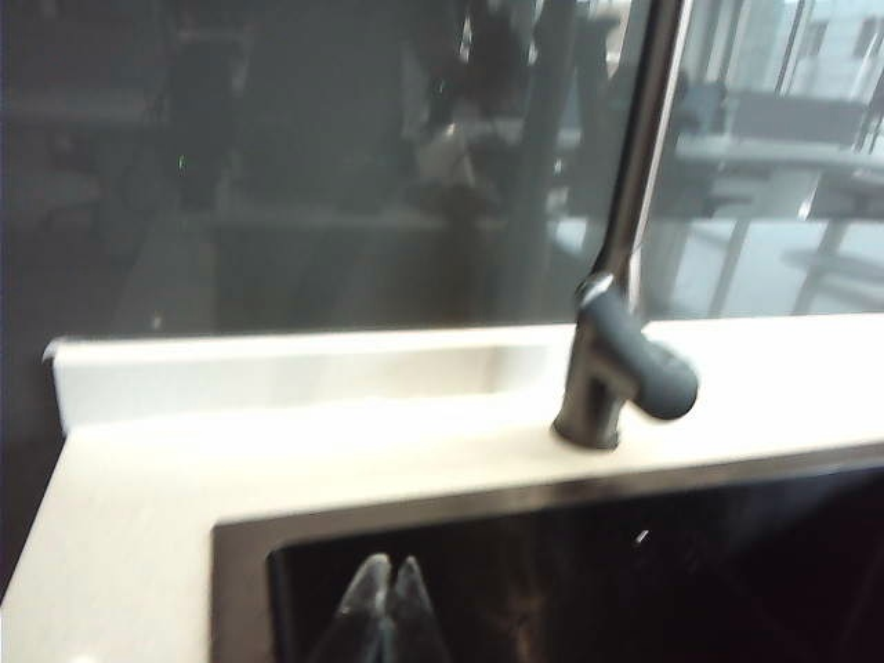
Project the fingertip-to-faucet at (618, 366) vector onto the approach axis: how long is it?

about 9.5 in

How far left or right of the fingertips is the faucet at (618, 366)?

4.0 in right

